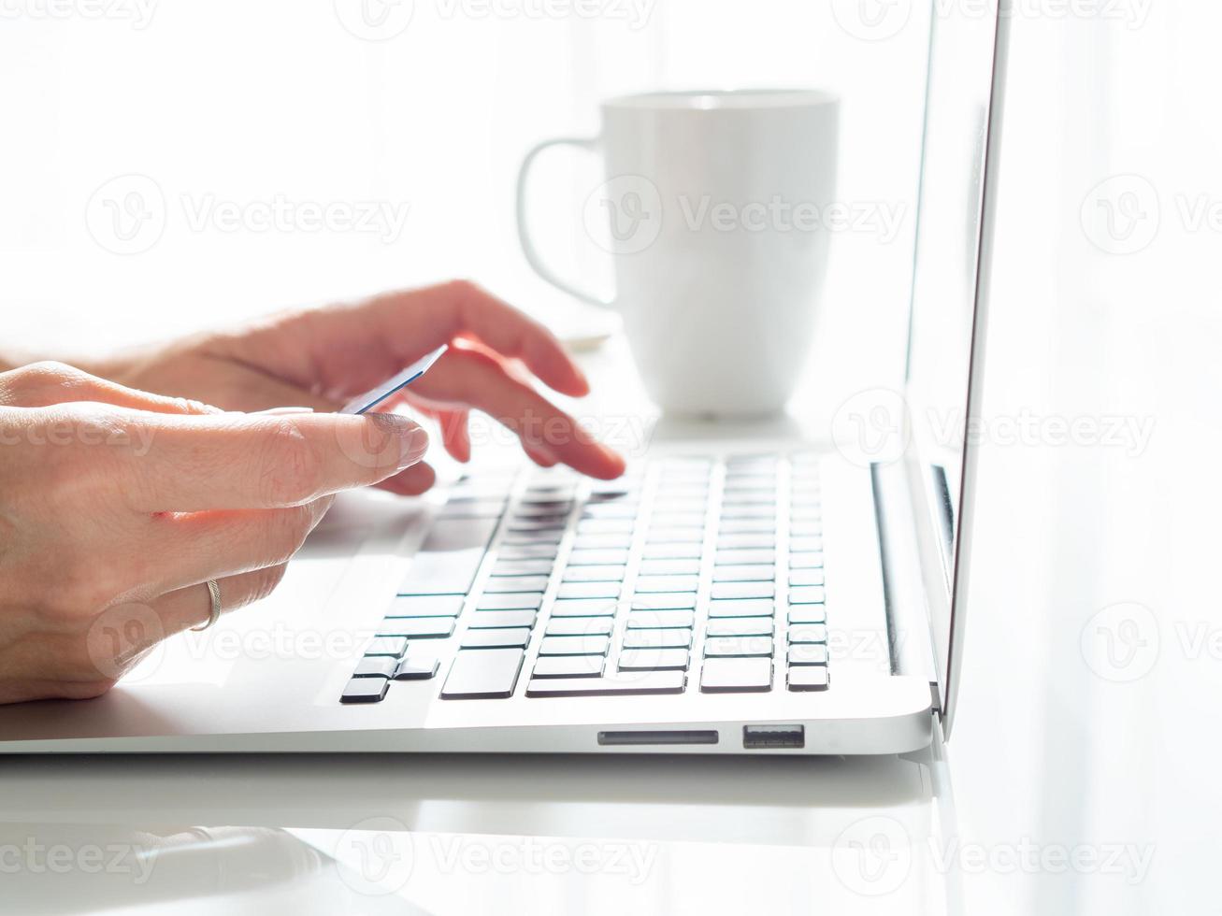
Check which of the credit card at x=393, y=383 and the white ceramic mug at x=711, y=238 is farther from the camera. the white ceramic mug
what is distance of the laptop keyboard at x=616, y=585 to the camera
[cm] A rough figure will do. 48 centimetres
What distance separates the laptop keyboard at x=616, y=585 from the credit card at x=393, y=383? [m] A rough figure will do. 0.08 metres
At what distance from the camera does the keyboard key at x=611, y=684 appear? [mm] 425 millimetres
